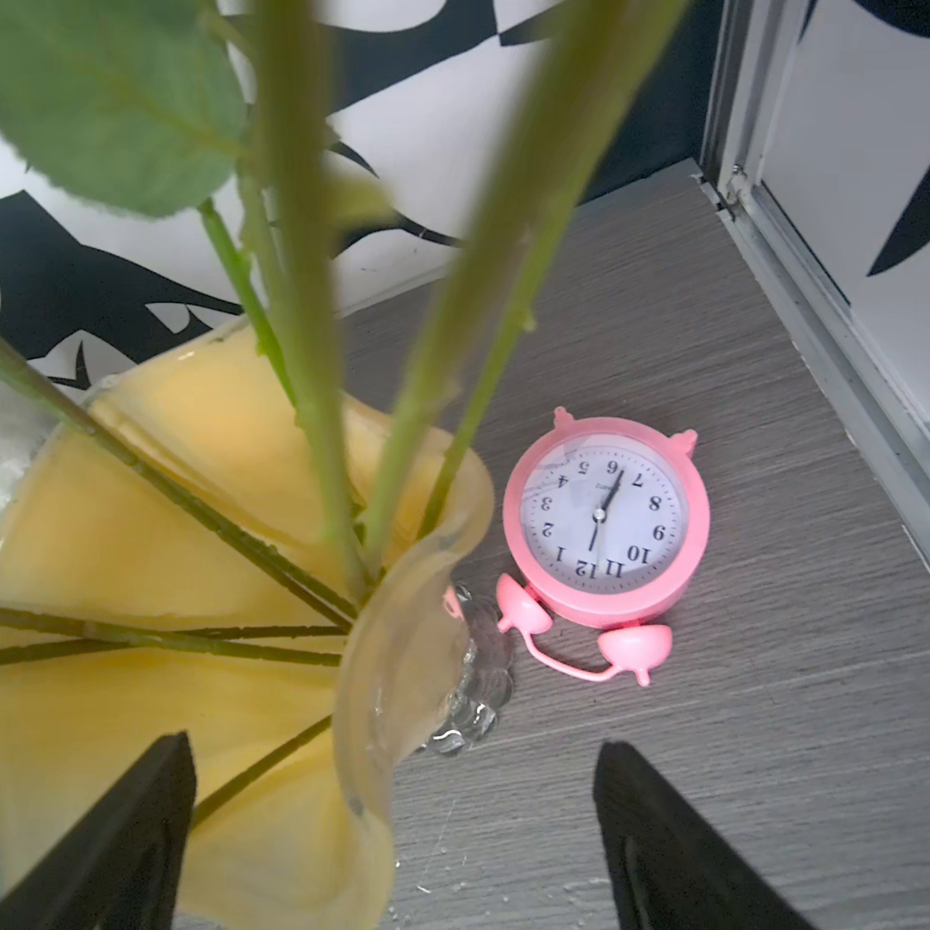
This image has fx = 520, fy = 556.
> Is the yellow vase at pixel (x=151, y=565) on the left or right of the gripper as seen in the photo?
left
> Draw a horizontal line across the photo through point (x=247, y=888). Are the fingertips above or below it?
above
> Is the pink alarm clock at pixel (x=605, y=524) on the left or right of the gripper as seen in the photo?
right
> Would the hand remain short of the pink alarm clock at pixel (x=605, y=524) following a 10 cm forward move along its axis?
yes
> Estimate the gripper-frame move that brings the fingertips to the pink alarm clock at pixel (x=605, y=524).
10.4 cm right, 6.7 cm down, 18.5 cm forward
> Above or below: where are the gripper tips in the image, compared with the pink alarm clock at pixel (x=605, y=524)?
below
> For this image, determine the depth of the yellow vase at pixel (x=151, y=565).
17.0 cm
